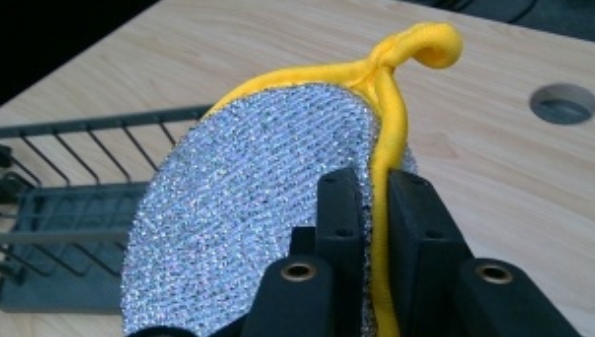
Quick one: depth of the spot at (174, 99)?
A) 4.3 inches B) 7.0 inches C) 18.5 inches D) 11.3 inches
C

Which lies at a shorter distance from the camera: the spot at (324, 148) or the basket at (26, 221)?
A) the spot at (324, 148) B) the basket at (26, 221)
A

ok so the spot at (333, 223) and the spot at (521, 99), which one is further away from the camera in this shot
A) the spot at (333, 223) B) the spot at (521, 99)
B

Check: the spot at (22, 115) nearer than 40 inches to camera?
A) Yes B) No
A

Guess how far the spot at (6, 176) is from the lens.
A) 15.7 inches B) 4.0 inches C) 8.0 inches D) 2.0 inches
A

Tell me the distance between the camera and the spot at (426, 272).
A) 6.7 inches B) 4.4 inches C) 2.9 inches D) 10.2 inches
C

